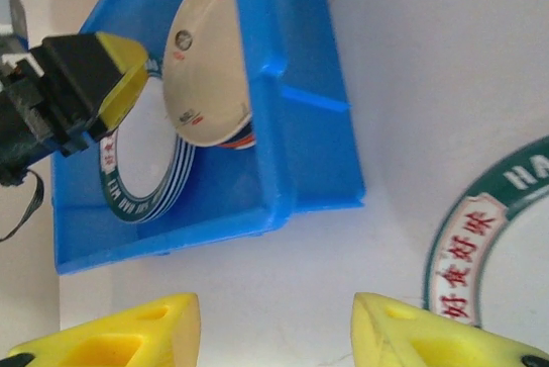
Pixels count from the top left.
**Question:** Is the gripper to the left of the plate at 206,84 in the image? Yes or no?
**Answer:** No.

